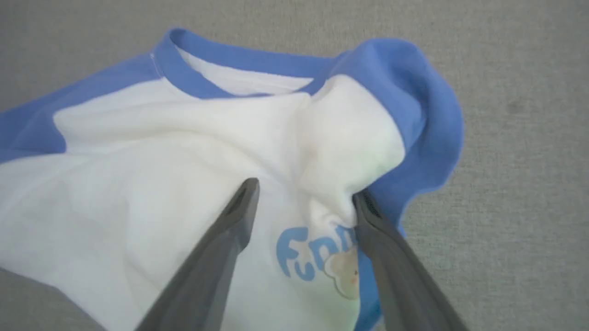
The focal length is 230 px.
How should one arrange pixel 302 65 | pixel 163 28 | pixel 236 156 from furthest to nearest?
pixel 163 28 > pixel 302 65 > pixel 236 156

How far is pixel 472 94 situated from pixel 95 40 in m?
0.285

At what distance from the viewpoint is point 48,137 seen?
141mm

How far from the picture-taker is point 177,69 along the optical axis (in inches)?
5.89

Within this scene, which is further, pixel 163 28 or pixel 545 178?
pixel 163 28

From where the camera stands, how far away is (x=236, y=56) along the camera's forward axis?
0.152 meters

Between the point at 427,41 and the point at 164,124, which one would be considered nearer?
the point at 164,124

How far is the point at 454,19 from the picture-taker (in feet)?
0.503

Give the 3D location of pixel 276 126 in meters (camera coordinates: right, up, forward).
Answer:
(-0.009, 0.019, 0.114)

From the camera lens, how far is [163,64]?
152mm

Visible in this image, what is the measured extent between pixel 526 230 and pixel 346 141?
0.405 feet

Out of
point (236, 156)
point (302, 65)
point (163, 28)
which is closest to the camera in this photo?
point (236, 156)

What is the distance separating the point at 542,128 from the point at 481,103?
4.0 cm

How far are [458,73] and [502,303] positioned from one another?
0.135 meters

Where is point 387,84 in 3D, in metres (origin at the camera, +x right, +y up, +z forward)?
(0.037, 0.032, 0.091)

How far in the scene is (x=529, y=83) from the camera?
140 mm

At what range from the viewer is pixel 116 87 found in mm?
153

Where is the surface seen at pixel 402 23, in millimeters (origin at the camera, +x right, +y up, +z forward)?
(74, 98, 155)

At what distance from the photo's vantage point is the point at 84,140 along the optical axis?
138 mm

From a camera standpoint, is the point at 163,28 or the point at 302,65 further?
the point at 163,28

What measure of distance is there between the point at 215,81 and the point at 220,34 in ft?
0.144

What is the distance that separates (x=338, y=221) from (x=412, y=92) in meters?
0.061

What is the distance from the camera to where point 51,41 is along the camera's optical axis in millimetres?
186
